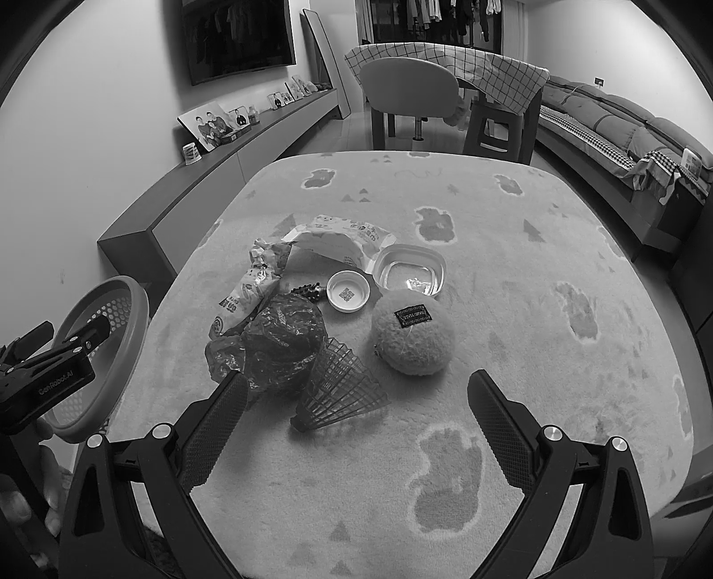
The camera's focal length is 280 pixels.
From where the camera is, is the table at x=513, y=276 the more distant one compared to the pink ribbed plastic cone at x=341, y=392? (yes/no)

Yes

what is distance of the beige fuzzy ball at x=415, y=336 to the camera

Around 18.9 cm

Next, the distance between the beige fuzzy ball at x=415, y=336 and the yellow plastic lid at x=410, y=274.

Around 11.1 cm

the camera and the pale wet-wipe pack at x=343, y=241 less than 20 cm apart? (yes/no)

No

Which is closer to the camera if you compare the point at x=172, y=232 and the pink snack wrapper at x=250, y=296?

The pink snack wrapper at x=250, y=296

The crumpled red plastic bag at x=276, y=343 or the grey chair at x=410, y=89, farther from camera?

The grey chair

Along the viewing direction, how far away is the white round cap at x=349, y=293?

Around 26.7 cm

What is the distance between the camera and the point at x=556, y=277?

Around 27.0 cm

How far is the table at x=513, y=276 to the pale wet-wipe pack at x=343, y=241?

Around 19.4 cm

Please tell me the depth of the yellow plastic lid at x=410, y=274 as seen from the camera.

Around 28.5 cm

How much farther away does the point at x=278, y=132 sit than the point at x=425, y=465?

Around 104.6 cm

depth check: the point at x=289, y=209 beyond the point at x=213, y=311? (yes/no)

Yes

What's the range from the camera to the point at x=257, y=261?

Around 26.2 cm

